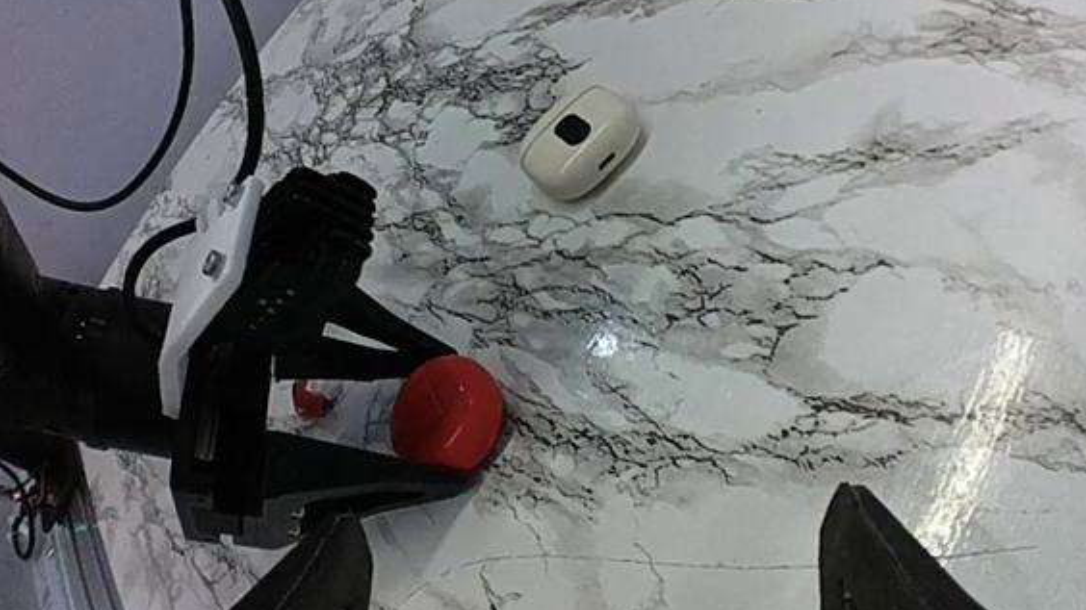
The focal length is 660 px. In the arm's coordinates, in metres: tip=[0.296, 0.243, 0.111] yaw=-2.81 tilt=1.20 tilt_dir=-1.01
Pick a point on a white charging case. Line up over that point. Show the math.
White charging case: at (590, 131)
Spot straight below the gripper: (751, 592)
Error right in the image ≈ -0.033 m
Error up in the image ≈ 0.181 m
Image right, in the arm's axes = (cos(yaw), sin(yaw)) = (cos(-2.81), sin(-2.81)) = (-0.946, -0.326)
Image up, in the arm's axes = (-sin(yaw), cos(yaw)) = (0.326, -0.946)
Move = error right * image right + error up * image up = -0.033 * (-0.946, -0.326) + 0.181 * (0.326, -0.946) = (0.090, -0.160) m
Target = tip + move = (0.296, 0.243) + (0.090, -0.160) = (0.386, 0.083) m
Length of the move = sqrt(0.090^2 + (-0.160)^2) = 0.184 m
Lined up before the move (within 0.02 m)? 0.184 >= 0.02, so no
